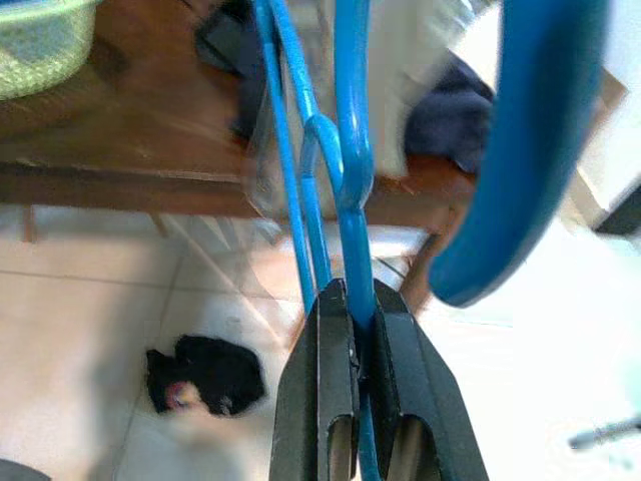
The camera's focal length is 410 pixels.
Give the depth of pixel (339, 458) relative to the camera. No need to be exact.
Pixel (339, 458) is at a depth of 66 millimeters.
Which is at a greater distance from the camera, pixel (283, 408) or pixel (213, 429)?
In this photo, of pixel (283, 408) and pixel (213, 429), the more distant one is pixel (213, 429).
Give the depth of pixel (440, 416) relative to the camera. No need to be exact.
Relative to the camera, pixel (440, 416) sits at a depth of 64 millimeters.
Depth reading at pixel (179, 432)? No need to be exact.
From the viewpoint of this photo, pixel (179, 432) is 843 millimeters away.
